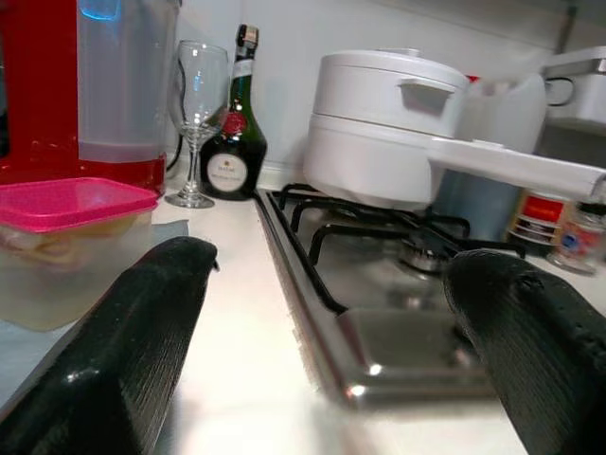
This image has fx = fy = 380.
Question: Which one is less deep in the scene, pixel (92, 112) or the container at (65, 241)?
Answer: container at (65, 241)

Question: Is it the case that pixel (343, 115) is closer to the camera than pixel (223, 424)?
Answer: no

Question: which is deeper pixel (485, 103) or pixel (246, 328)
Answer: pixel (485, 103)

Question: Say the depth of pixel (98, 192). Answer in cm. Round it. Digits only.
Answer: 24

Question: I'd like the distance from the camera to pixel (481, 258). Answer in cm. Round it. Digits only.
Answer: 9

Question: I'm wondering how far pixel (485, 103) is from the container at (65, 241). Answer in cm. Round it. Digits only.
Answer: 57

